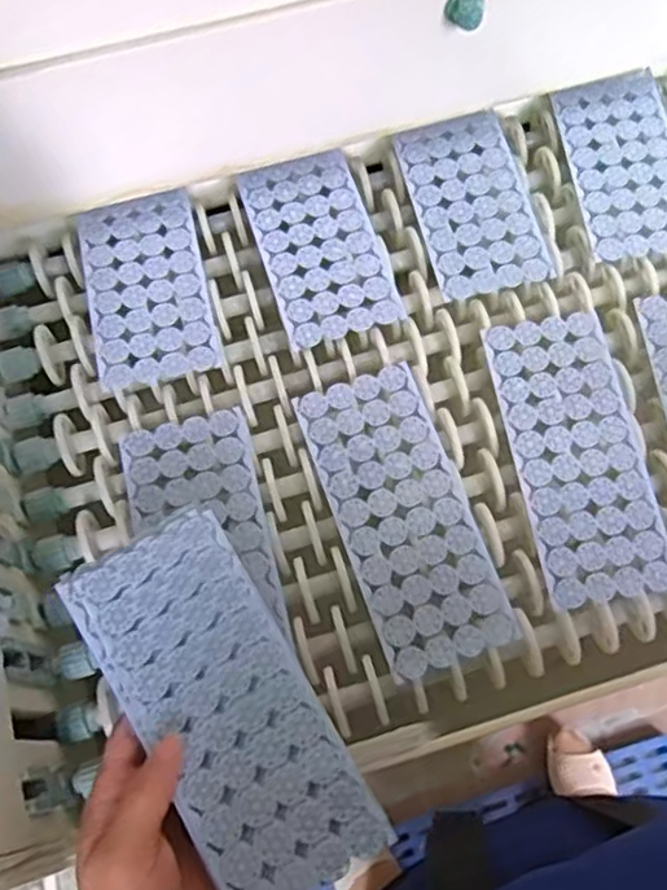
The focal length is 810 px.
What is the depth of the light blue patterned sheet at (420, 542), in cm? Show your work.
Edge pixels: (347, 383), (460, 665)
True size ≈ 19.1 cm
Size in the image = √((460 − 347)² + (665 − 383)²) = 304 px
Distance = focal length × true size ÷ size in the image = 810 × 19.1 ÷ 304 = 50.9 cm
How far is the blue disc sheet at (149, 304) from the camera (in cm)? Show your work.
Edge pixels: (125, 202), (165, 382)
True size ≈ 12.9 cm
Size in the image = √((165 − 125)² + (382 − 202)²) = 184 px
Distance = focal length × true size ÷ size in the image = 810 × 12.9 ÷ 184 = 56.8 cm
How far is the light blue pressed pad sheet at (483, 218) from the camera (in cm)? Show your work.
Edge pixels: (446, 121), (503, 291)
True size ≈ 12.8 cm
Size in the image = √((503 − 446)² + (291 − 121)²) = 179 px
Distance = focal length × true size ÷ size in the image = 810 × 12.8 ÷ 179 = 57.9 cm
